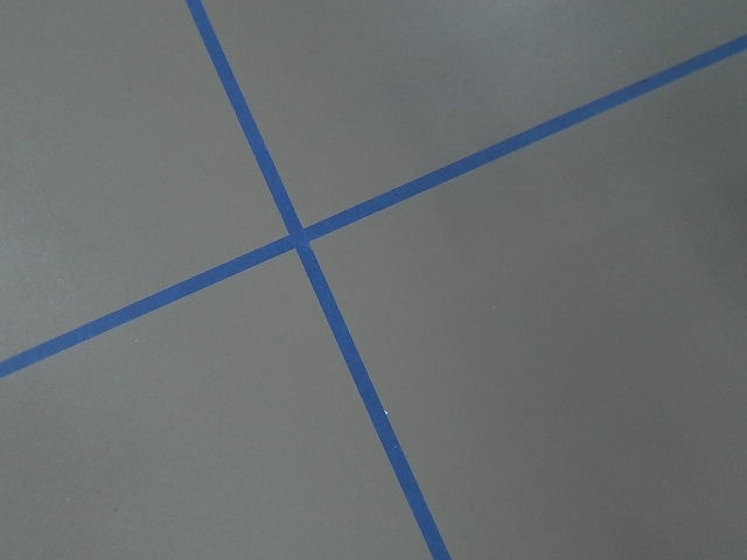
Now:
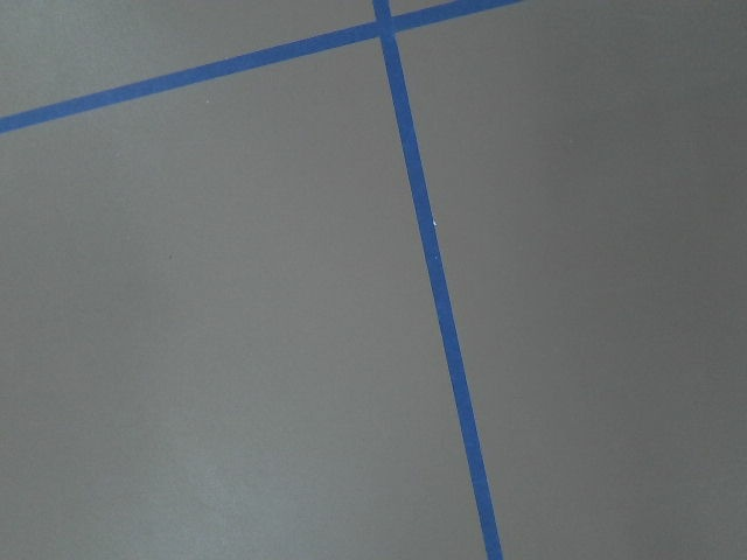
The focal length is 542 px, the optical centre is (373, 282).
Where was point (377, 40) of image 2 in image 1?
[293, 251]
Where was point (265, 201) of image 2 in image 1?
[210, 427]
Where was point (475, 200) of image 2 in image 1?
[420, 380]
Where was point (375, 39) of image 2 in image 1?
[291, 250]
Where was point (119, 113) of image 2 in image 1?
[45, 370]
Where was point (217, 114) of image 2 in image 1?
[148, 351]
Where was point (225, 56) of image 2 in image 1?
[149, 293]
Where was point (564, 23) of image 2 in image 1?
[459, 206]
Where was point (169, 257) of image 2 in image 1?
[115, 510]
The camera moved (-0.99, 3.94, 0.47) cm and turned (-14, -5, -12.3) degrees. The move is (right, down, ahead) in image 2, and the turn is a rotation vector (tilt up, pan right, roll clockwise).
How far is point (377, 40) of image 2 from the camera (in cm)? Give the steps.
In image 1: (293, 251)
Lens distortion: small
Without the rotation = (293, 251) rotated by (14, 5, 12.3) degrees = (361, 103)
Shift in y = 103 - 40 = 63 px
Pixels from centre = 103 - 282 = -179 px
Depth = (focal length × move down - pixels from centre × move ahead) / shift = (542 × 3.94 - (-179) × 0.47) / 63 = (2135.48 - (-84.13)) / 63 = 2219.61 / 63 = 35.2 cm
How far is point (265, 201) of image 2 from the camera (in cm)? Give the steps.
In image 1: (210, 427)
Lens distortion: small
Without the rotation = (210, 427) rotated by (14, 5, 12.3) degrees = (252, 260)
Shift in y = 260 - 201 = 59 px
Pixels from centre = 260 - 282 = -22 px
Depth = (focal length × move down - pixels from centre × move ahead) / shift = (542 × 3.94 - (-22) × 0.47) / 59 = (2135.48 - (-10.34)) / 59 = 2145.82 / 59 = 36.4 cm
